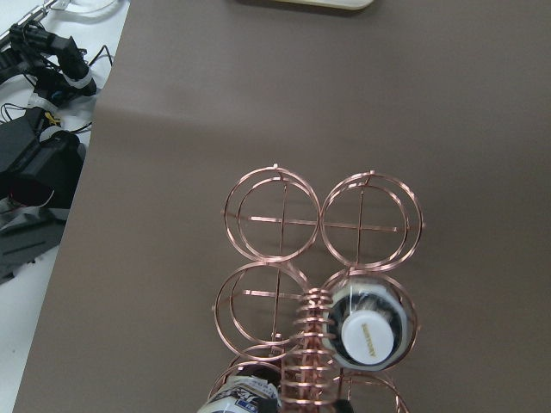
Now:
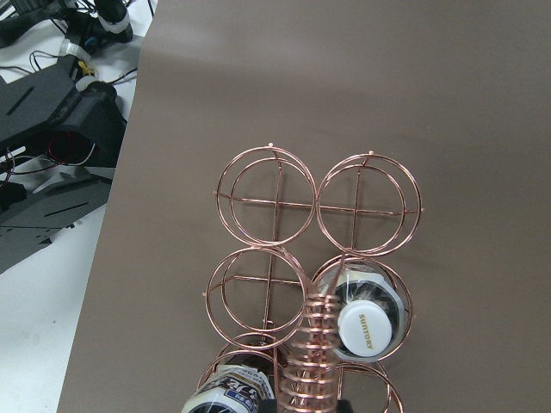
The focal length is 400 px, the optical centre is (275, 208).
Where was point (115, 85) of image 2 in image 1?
[79, 134]
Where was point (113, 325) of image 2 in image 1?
[62, 355]
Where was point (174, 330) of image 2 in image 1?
[117, 360]
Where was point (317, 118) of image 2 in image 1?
[249, 167]
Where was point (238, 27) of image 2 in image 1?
[181, 88]
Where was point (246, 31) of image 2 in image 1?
[189, 91]
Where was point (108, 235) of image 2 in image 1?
[61, 272]
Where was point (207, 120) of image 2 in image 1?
[152, 169]
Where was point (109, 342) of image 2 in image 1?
[58, 371]
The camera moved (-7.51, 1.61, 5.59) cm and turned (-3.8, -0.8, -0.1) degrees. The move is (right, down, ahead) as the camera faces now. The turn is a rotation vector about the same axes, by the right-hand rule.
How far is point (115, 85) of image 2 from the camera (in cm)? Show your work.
In image 1: (79, 134)
Lens distortion: small
With the camera's turn undone = (79, 134) rotated by (3.8, 0.8, 0.1) degrees = (83, 106)
Parallax in x = 83 - 115 = -32 px
Pixels from centre = 83 - 275 = -192 px
Depth = (focal length × move right - pixels from centre × move ahead) / parallax = (400 × (-7.51) - (-192) × 5.59) / (-32) = (-3004 - (-1073.28)) / (-32) = -1930.72 / (-32) = 60.3 cm
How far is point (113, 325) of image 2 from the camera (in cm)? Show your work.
In image 1: (62, 355)
Lens distortion: small
With the camera's turn undone = (62, 355) rotated by (3.8, 0.8, 0.1) degrees = (73, 324)
Parallax in x = 73 - 113 = -40 px
Pixels from centre = 73 - 275 = -202 px
Depth = (focal length × move right - pixels from centre × move ahead) / parallax = (400 × (-7.51) - (-202) × 5.59) / (-40) = (-3004 - (-1129.18)) / (-40) = -1874.82 / (-40) = 46.9 cm
